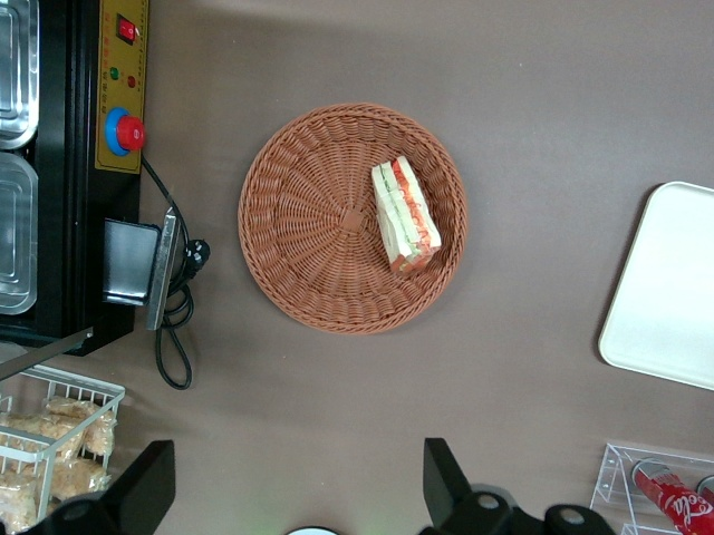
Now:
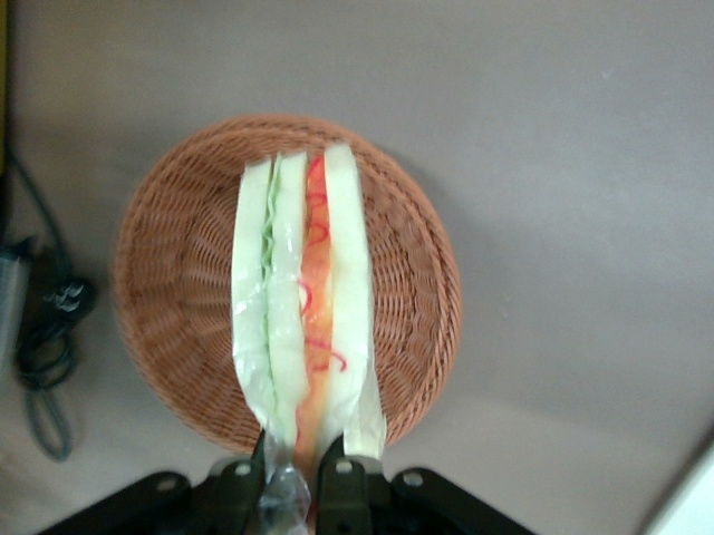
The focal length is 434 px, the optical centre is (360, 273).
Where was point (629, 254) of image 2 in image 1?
[552, 164]
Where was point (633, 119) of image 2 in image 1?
[538, 88]
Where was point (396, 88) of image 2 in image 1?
[403, 85]
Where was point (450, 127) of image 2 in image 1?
[438, 104]
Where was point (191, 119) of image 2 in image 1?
[273, 120]
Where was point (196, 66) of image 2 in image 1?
[275, 86]
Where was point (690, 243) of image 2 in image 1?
[582, 153]
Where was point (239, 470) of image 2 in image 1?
on the gripper
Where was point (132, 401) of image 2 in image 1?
[237, 329]
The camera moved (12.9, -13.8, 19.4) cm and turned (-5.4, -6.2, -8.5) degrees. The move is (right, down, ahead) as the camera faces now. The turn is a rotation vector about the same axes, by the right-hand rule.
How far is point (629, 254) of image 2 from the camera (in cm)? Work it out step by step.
In image 1: (552, 164)
Lens distortion: small
With the camera's turn undone = (552, 164) rotated by (5.4, 6.2, 8.5) degrees = (636, 148)
Disparity in y = 148 − 254 = -106 px
Pixels from centre = 148 − 273 = -125 px
Depth = (focal length × move down − pixels from centre × move ahead) ÷ disparity = (434 × (-13.8) − (-125) × 19.4) ÷ (-106) = (-5989.2 − (-2425)) ÷ (-106) = -3564.2 ÷ (-106) = 33.6 cm
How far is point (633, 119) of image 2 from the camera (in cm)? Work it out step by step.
In image 1: (538, 88)
Lens distortion: small
With the camera's turn undone = (538, 88) rotated by (5.4, 6.2, 8.5) degrees = (637, 61)
Disparity in y = 61 − 119 = -58 px
Pixels from centre = 61 − 273 = -212 px
Depth = (focal length × move down − pixels from centre × move ahead) ÷ disparity = (434 × (-13.8) − (-212) × 19.4) ÷ (-58) = (-5989.2 − (-4112.8)) ÷ (-58) = -1876.4 ÷ (-58) = 32.4 cm
